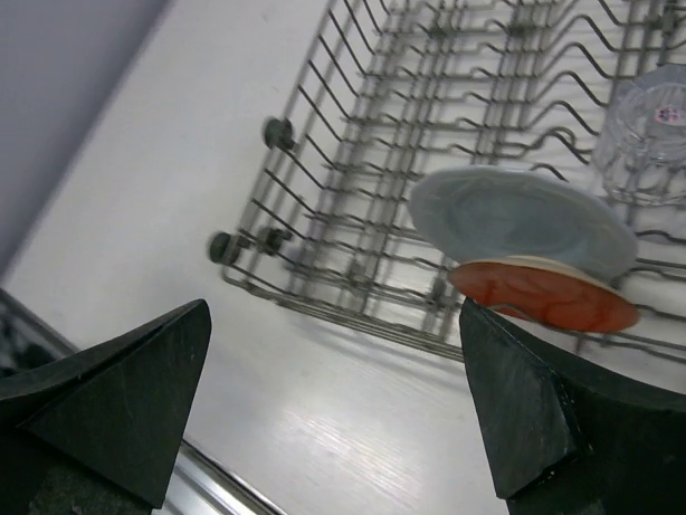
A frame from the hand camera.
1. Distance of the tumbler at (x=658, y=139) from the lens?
259 mm
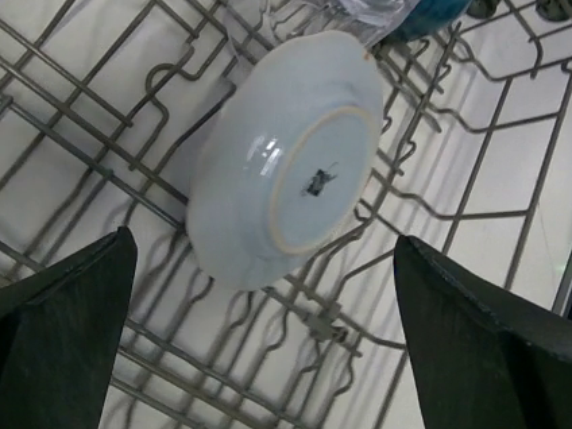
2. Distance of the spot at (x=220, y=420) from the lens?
303 mm
